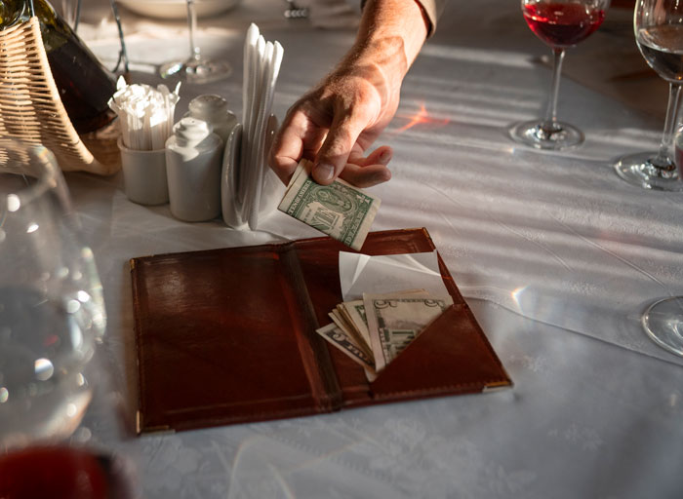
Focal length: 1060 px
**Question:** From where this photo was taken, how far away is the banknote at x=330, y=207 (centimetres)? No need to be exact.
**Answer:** 77 centimetres from the camera.

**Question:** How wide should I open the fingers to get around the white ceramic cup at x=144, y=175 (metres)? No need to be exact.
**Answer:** Just about 0.04 metres.

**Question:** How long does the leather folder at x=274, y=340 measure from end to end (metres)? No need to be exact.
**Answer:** Estimated 0.23 metres.

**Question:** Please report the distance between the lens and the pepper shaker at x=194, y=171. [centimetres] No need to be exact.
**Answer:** It's roughly 81 centimetres from the lens.

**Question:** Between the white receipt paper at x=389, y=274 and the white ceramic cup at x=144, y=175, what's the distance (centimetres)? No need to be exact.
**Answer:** I'd say 22 centimetres.

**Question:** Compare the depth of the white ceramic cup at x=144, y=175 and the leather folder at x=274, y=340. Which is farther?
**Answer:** That's the white ceramic cup.

